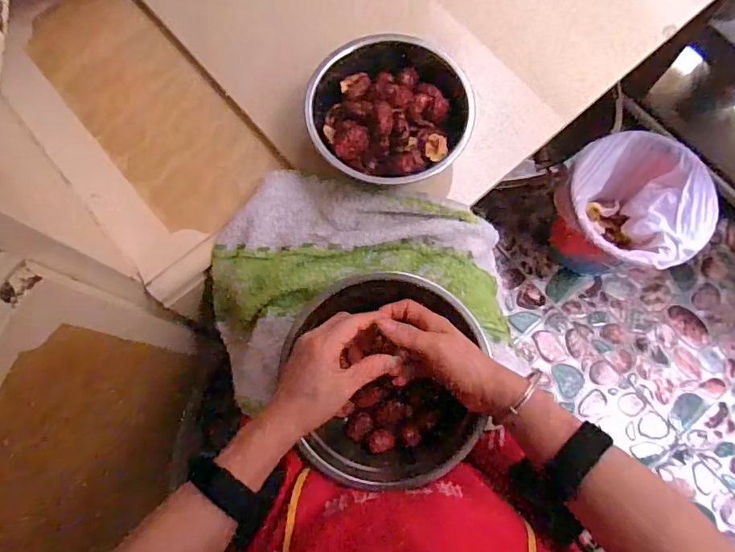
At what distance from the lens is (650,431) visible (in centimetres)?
86.2

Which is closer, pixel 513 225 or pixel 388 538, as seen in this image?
pixel 388 538

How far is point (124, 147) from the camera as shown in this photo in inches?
21.93

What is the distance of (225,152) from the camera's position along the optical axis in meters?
0.562

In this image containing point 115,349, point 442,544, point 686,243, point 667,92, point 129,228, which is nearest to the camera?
point 442,544

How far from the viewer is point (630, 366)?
89.1 cm

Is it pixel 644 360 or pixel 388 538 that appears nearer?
pixel 388 538

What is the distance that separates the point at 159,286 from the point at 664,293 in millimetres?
874

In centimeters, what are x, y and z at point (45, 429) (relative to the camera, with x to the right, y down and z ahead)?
(-28.0, 13.3, 43.2)

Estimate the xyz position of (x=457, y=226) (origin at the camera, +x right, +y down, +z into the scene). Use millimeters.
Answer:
(94, -52, 518)

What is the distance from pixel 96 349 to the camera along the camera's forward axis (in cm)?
47.8

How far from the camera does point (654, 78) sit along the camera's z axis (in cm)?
95.9

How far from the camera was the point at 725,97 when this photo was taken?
90.4 cm

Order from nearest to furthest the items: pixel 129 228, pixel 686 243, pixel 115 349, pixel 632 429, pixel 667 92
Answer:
pixel 115 349
pixel 129 228
pixel 686 243
pixel 632 429
pixel 667 92

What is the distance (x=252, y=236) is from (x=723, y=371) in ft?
2.859

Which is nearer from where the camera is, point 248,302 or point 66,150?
point 248,302

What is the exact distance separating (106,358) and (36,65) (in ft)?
1.223

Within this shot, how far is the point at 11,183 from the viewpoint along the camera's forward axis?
0.526 meters

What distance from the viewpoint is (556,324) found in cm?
91.4

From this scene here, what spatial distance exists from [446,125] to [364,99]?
0.090 meters

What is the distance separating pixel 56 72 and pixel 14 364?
0.378 metres

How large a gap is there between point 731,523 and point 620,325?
1.186ft

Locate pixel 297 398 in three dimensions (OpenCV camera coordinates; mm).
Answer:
(-57, 100, 404)
